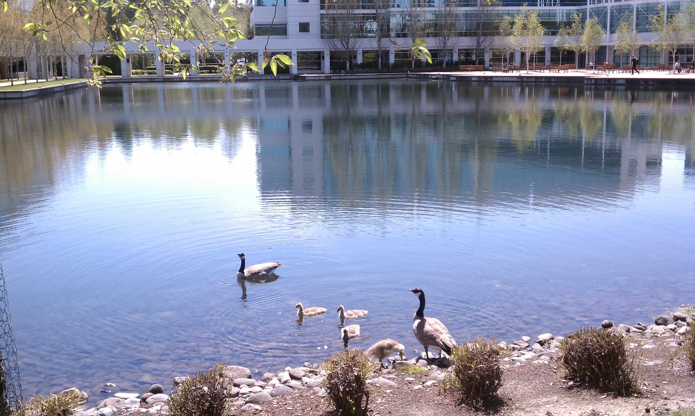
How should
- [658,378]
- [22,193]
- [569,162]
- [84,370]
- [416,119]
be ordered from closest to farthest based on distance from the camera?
1. [658,378]
2. [84,370]
3. [22,193]
4. [569,162]
5. [416,119]

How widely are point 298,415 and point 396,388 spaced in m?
1.09

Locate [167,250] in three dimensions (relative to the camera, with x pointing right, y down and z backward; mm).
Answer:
(-3180, 752, -11070)

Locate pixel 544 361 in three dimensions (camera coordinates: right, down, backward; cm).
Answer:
(207, 161, -656)

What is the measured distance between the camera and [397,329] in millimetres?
8070

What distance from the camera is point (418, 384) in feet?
19.9

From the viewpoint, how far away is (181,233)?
39.1 ft

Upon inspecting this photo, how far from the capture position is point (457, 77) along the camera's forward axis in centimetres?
6550

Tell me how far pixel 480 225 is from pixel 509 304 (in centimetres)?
362

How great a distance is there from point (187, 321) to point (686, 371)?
587 cm

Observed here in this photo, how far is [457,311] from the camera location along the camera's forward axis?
8.49m

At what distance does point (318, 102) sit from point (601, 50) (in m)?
52.0

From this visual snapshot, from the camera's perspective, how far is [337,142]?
74.0ft

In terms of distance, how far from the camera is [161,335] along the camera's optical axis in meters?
7.98

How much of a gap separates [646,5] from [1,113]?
62.8 metres

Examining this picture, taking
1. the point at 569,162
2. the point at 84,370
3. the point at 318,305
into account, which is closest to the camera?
the point at 84,370

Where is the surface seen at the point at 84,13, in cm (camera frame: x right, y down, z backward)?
(-310, -229, -737)

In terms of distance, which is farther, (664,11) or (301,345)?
(664,11)

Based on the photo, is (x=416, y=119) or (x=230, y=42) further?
(x=416, y=119)

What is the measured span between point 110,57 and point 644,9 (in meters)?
62.8

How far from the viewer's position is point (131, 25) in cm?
714

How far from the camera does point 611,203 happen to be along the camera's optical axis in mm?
13734

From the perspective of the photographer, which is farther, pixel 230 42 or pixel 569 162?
pixel 569 162
